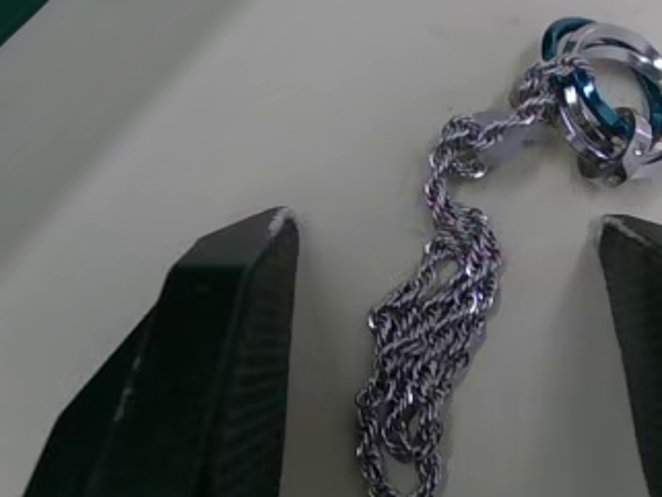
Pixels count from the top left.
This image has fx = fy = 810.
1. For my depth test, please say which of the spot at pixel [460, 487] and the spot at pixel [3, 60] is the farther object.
spot at pixel [3, 60]
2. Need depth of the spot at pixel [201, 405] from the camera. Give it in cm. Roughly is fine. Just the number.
6
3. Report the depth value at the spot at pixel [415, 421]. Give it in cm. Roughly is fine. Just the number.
10
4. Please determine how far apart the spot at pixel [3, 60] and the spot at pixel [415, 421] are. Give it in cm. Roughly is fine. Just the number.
8
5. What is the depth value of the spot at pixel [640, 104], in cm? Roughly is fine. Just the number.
11
